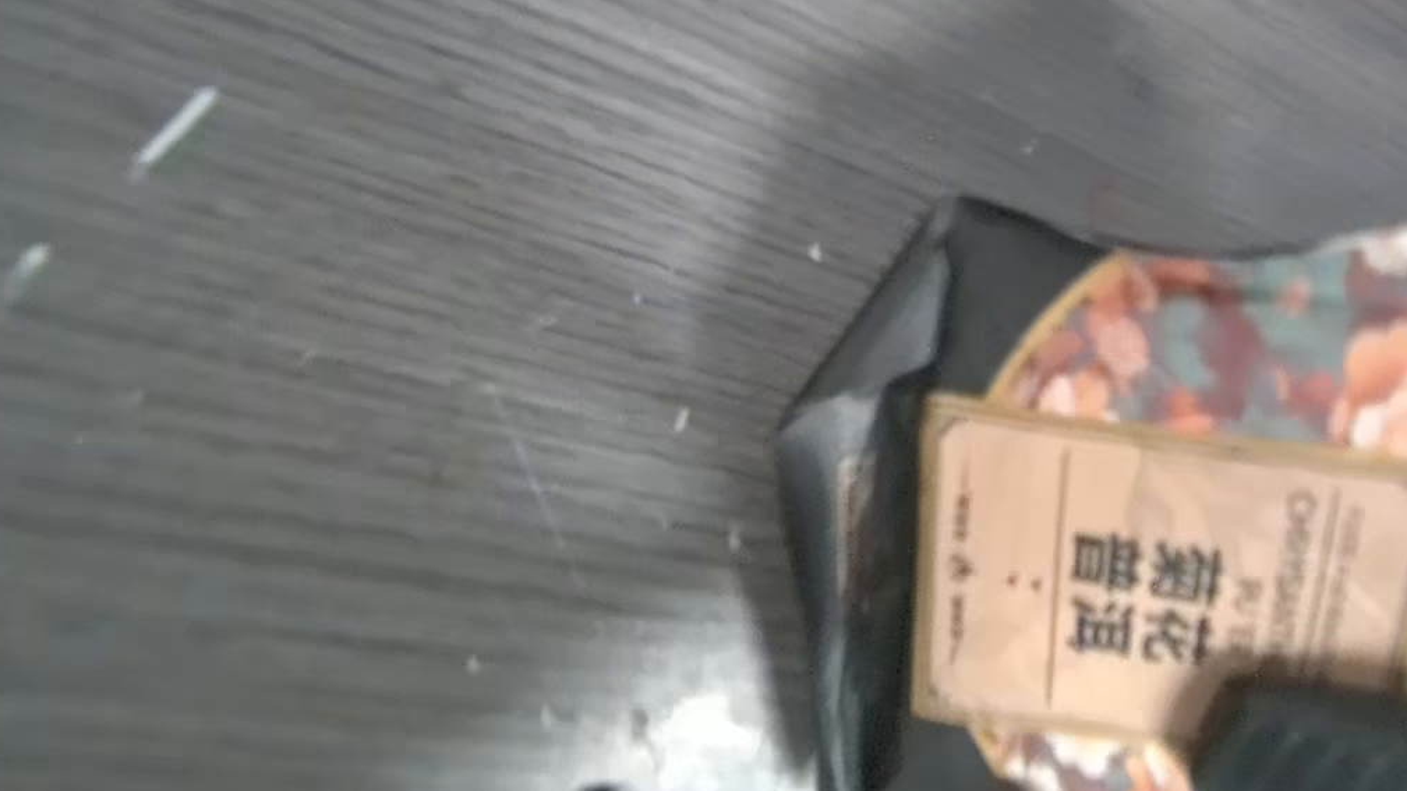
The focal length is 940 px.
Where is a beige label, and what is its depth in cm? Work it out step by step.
Location: (1206, 548)
Opposite edges: (1146, 741), (1191, 439)
Span in pixels = √((1191 − 1146)² + (741 − 439)²) = 305 px
True span ≈ 3.2 cm
Distance from the camera = focal length × true span / span in pixels = 940 × 3.2 / 305 = 9.9 cm
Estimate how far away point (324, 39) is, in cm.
9.4
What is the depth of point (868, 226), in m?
0.122
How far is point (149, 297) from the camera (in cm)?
9.0
